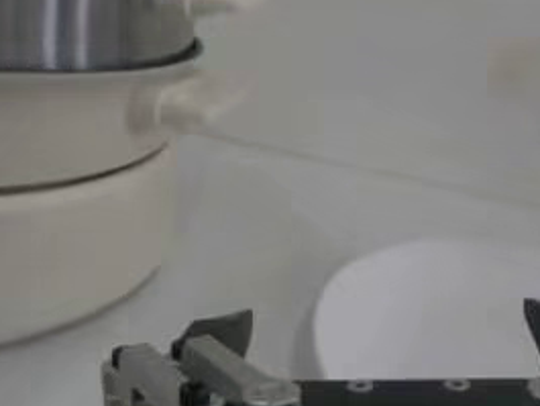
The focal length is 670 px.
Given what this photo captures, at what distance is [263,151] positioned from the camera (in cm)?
72.7

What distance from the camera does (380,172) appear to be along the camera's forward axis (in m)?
0.72

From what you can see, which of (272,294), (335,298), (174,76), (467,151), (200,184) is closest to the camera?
(174,76)

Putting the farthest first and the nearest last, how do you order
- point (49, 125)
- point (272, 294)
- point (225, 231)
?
point (225, 231)
point (272, 294)
point (49, 125)

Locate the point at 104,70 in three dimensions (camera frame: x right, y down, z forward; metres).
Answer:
(-0.077, -0.064, 0.331)

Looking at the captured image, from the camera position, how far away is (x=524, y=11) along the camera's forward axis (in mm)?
635

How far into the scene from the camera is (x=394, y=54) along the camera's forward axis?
68.1 centimetres

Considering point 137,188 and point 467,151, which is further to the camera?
point 467,151

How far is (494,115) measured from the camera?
67.7 centimetres

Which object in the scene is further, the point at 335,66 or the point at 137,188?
the point at 335,66

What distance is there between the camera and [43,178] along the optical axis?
336mm

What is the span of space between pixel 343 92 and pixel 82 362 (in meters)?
0.43

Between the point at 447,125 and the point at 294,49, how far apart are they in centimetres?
18.0

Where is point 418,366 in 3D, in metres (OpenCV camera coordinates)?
(0.086, 0.093, 0.384)

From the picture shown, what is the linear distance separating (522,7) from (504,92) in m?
0.09

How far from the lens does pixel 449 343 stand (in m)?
0.41

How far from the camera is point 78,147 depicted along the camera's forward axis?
1.118 feet

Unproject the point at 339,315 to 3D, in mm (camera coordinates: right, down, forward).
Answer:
(42, 65, 396)

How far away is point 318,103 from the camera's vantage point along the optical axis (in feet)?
2.35

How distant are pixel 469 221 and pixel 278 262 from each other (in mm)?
226

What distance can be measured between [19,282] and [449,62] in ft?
1.57

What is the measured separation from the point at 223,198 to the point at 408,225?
0.542 feet

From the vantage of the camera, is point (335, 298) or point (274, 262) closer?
point (335, 298)
